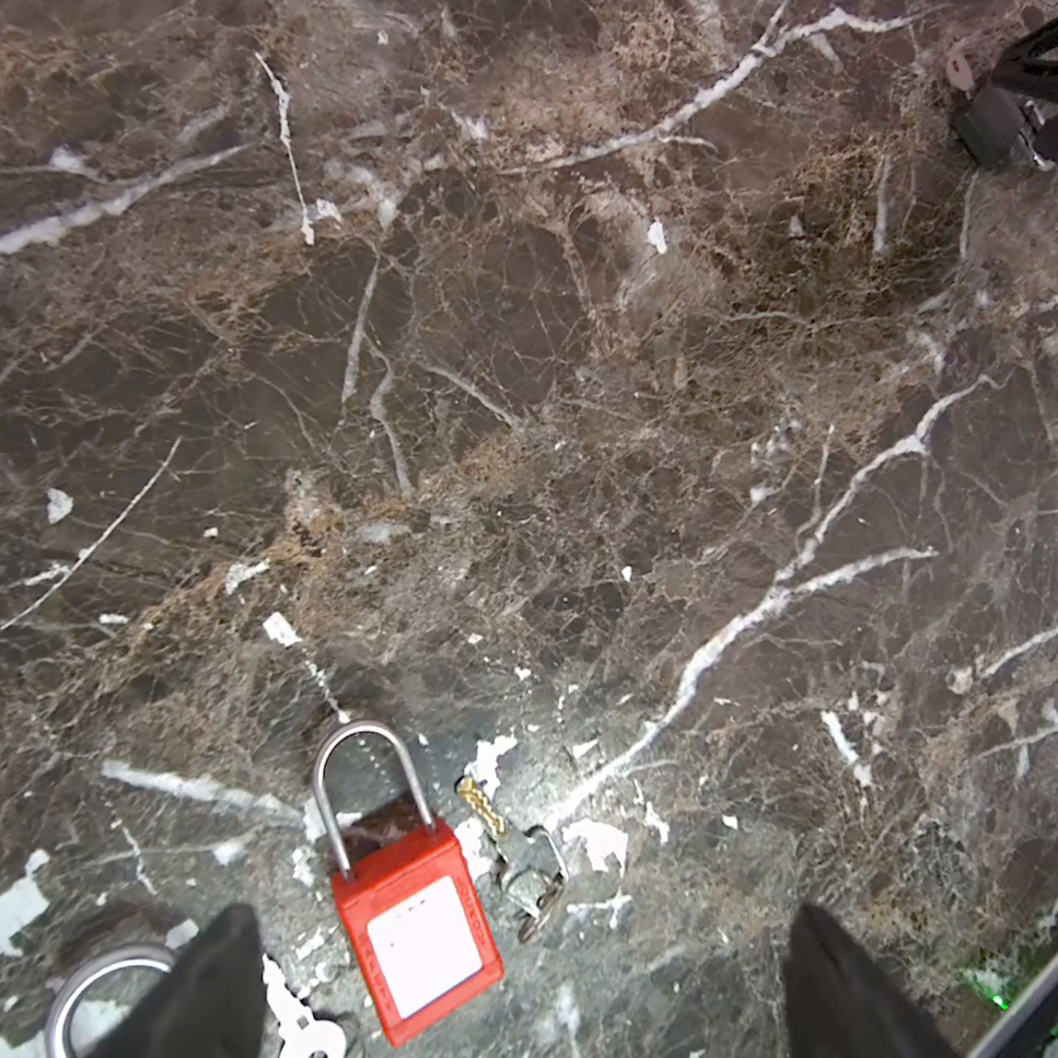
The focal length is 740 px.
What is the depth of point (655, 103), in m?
0.28
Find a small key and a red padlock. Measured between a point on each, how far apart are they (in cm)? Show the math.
Small key: at (316, 1041), depth ≈ 22.4 cm
Red padlock: at (404, 895), depth ≈ 21.7 cm
Offset across the image ≈ 5.3 cm
Depth offset = 22.4 - 21.7 = 0.7 cm
Total distance = √(offset across the image² + depth offset²) = √(5.3² + 0.7²) = 5.3 cm
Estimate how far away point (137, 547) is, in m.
0.21
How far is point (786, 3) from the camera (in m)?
0.31
